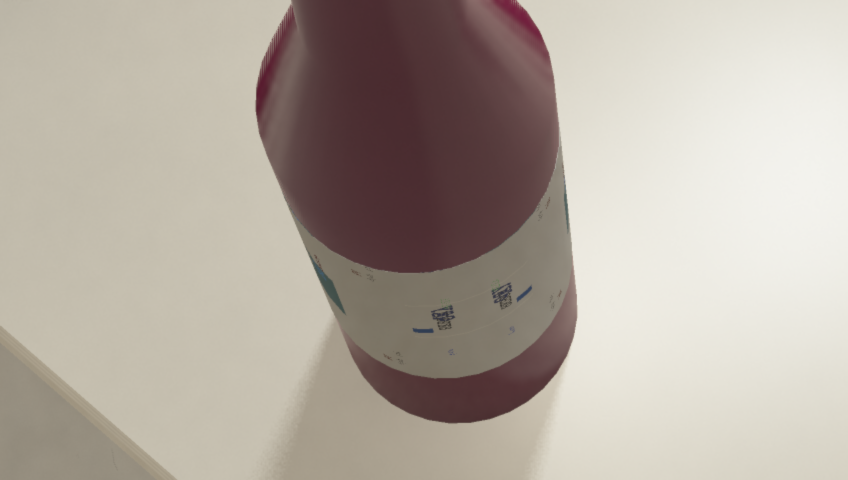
### The surface at (420, 213) and the surface at (50, 83): which one is nearer to the camera?
The surface at (420, 213).

### Where along the depth axis is the surface at (365, 244), counting from the camera?
Approximately 460mm.

### Depth ordering question: the surface at (466, 329) in front of the surface at (58, 194) relative to the camera?
Yes.

### What's the straight distance from the surface at (50, 83) over to the surface at (466, 329)?
Approximately 169mm.

### Measure the surface at (420, 213) to the surface at (351, 38), straight line.
Approximately 55mm.

